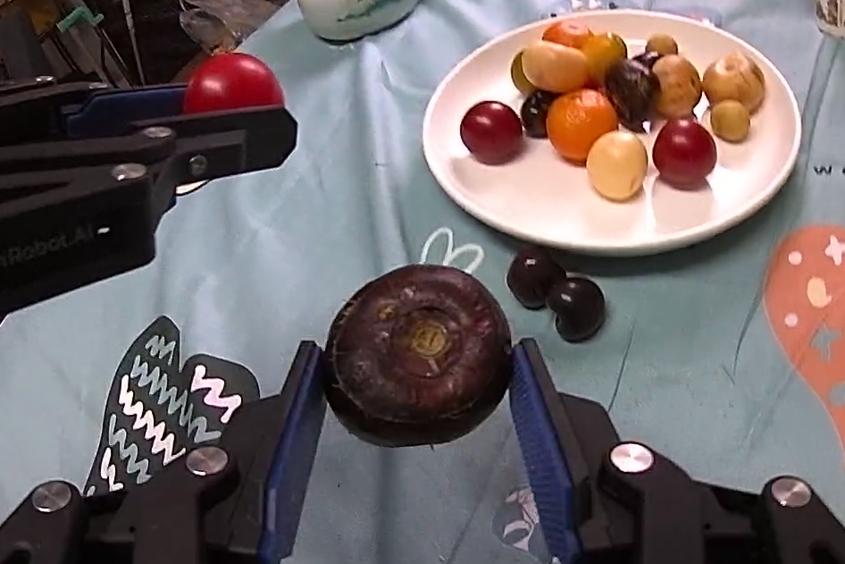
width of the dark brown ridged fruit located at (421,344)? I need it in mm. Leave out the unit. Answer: 38
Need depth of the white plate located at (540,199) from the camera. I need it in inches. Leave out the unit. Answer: 13.1
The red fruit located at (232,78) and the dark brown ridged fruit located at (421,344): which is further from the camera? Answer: red fruit
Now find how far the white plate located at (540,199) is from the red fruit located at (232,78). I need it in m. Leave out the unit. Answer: 0.223
